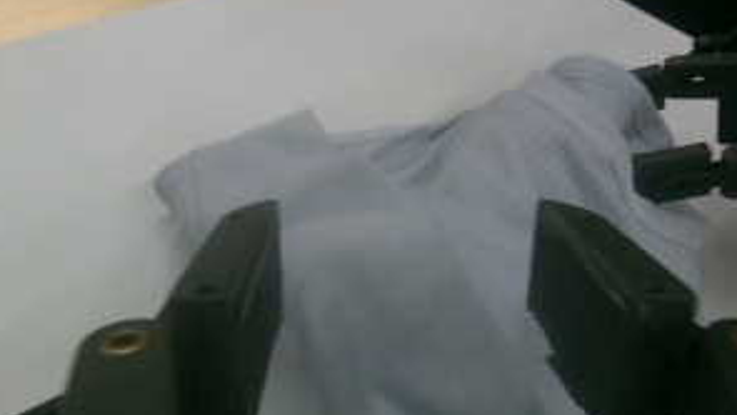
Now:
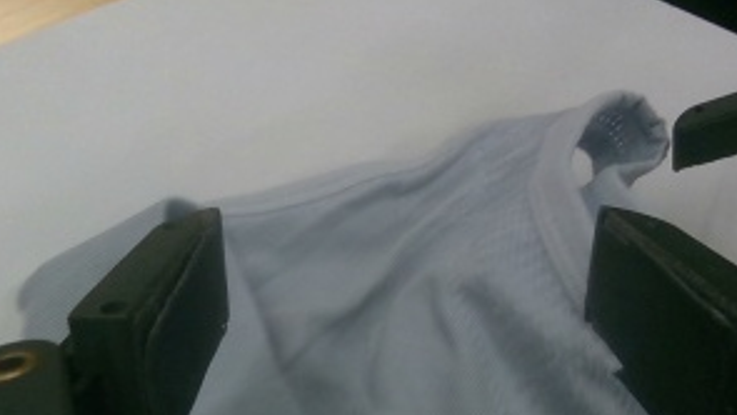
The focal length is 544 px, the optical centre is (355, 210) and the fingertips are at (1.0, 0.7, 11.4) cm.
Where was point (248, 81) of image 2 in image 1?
[324, 59]
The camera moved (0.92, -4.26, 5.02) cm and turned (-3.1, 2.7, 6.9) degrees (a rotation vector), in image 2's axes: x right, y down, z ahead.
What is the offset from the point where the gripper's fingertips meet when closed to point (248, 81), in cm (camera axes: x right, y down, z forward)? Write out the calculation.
Same point in image 1: (324, 59)
Lens distortion: small
Without the rotation = (324, 59) rotated by (3.1, -2.7, -6.9) degrees = (277, 33)
Disparity in y = 33 - 81 = -48 px
Pixels from centre = 33 - 210 = -177 px
Depth = (focal length · move down - pixels from centre · move ahead) / disparity = (544 · (-4.26) - (-177) · 5.02) / (-48) = (-2317.44 - (-888.54)) / (-48) = -1428.9 / (-48) = 29.8 cm
Right of the camera = (x - centre x) · depth / focal length = (248 - 355) · 29.8 / 544 = -5.9 cm
Down from the camera = (y - centre y) · depth / focal length = (81 - 210) · 29.8 / 544 = -7.1 cm
From the fingertips = (right, down, depth) - fingertips = (-5.9, -7.1, 29.8) - (1.0, 0.7, 11.4) = (-6.9, -7.8, 18.4) cm
If I closed now, would that point be between the fingertips? no
